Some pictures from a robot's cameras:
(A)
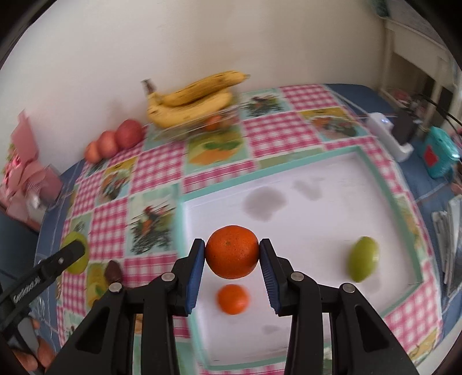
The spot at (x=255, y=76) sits 0.373 m from the camera.
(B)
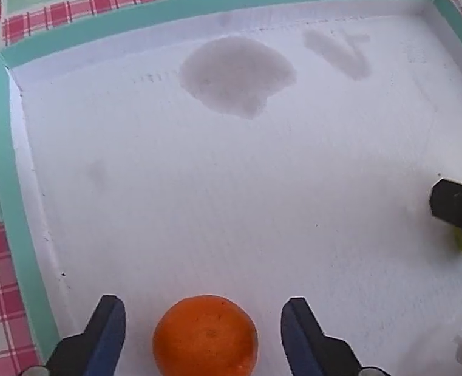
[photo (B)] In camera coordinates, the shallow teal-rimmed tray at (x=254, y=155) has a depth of 0.171 m.
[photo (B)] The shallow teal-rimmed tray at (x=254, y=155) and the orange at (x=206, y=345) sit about 0.090 m from each other.
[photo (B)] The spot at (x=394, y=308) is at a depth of 0.157 m.
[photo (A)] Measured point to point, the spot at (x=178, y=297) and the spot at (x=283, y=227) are 0.179 m apart.
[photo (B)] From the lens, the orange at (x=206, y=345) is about 0.111 m away.
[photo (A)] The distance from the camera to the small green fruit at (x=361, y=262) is 0.144 m.
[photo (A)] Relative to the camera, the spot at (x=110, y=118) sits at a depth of 0.407 m.
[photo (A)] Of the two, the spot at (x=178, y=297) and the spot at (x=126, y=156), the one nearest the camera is the spot at (x=178, y=297).
